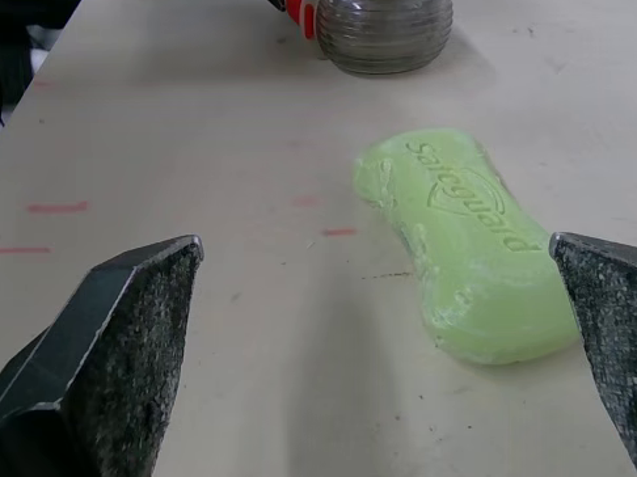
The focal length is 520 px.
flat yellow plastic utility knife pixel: flat yellow plastic utility knife not found
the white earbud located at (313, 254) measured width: not in frame
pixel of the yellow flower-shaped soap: not in frame
